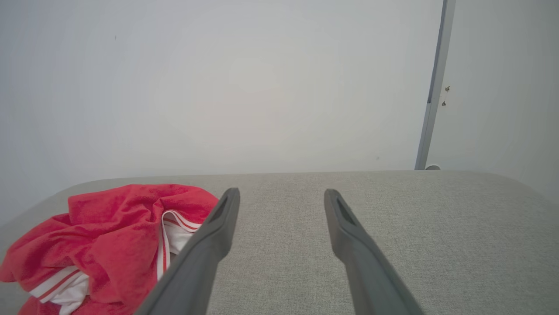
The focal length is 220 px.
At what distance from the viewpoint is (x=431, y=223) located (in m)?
0.287

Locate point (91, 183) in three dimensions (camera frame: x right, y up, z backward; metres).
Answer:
(-0.497, -0.072, -0.559)

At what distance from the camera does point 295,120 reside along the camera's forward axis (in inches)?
22.77

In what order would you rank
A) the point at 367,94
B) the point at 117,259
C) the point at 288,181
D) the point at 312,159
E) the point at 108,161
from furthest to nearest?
the point at 108,161 → the point at 312,159 → the point at 367,94 → the point at 288,181 → the point at 117,259

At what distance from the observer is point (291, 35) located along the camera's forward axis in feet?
1.648

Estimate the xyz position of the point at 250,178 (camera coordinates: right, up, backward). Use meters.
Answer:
(-0.063, -0.046, -0.462)

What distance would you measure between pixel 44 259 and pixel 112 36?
1.881 feet

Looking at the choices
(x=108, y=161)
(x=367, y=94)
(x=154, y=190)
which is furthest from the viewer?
(x=108, y=161)

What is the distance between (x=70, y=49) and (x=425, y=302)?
3.043ft

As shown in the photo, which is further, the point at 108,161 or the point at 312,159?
the point at 108,161

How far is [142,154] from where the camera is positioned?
686mm

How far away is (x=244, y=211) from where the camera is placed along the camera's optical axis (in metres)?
0.348

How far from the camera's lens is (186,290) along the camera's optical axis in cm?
6.1

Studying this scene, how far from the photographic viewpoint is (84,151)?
71.6cm

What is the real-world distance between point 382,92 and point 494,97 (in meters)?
0.310

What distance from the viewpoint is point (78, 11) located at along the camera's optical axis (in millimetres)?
535

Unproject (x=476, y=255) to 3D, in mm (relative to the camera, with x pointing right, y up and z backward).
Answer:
(222, -112, -237)

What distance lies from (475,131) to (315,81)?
0.469 metres

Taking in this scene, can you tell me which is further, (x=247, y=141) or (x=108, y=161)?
(x=108, y=161)

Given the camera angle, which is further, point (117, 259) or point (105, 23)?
point (105, 23)

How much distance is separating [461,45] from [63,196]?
1.033 meters

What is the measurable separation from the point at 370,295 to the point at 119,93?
76.9cm

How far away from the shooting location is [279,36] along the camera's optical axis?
506mm
